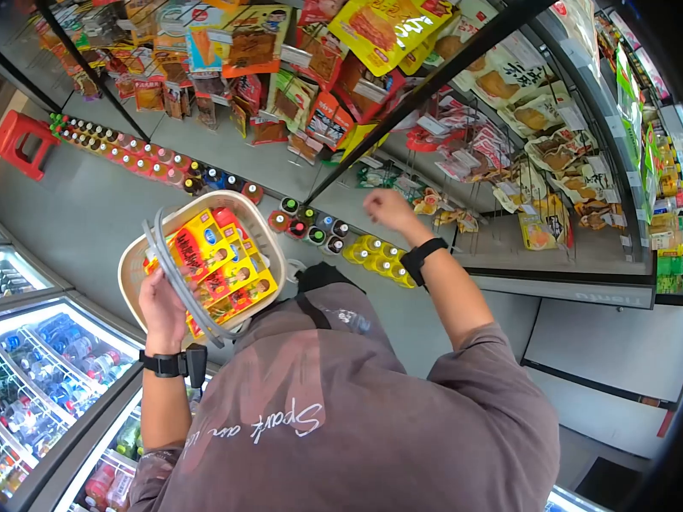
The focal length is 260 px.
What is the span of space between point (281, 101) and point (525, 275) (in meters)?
1.298

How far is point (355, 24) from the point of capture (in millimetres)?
372

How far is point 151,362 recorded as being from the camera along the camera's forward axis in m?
0.281

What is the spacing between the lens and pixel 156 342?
11.47 inches

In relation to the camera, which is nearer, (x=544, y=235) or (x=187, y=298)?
(x=187, y=298)

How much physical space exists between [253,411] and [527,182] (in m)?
0.986

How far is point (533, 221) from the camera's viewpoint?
0.926 metres

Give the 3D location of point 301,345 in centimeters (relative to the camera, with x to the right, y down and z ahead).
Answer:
(-5.1, 12.0, 33.2)

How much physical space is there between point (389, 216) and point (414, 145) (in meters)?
0.443

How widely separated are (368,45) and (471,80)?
0.249 meters

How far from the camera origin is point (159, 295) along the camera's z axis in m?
0.317

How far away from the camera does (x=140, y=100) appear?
2.859 feet

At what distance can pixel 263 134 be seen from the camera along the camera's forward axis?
111.9 centimetres

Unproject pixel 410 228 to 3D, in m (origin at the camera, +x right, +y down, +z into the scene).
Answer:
(0.124, -0.049, 0.457)

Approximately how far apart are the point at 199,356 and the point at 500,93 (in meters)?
0.830

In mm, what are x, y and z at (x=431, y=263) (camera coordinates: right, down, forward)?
(154, 13, 428)

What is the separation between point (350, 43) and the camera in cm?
41.2

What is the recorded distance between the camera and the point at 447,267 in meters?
0.409

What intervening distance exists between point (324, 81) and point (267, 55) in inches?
7.57

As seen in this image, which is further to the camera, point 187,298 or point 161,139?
point 161,139
